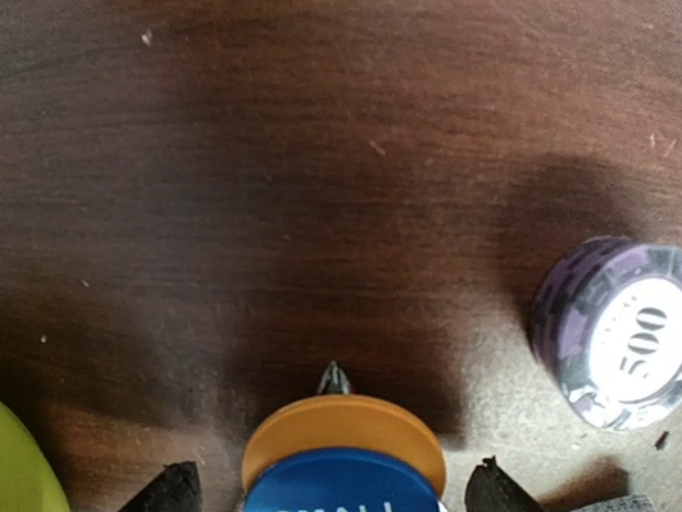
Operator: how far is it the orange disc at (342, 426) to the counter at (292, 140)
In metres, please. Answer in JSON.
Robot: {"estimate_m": 0.061}
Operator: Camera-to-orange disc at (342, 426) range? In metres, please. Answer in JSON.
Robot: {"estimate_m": 0.085}
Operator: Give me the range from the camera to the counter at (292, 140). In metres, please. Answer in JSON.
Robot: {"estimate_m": 0.088}
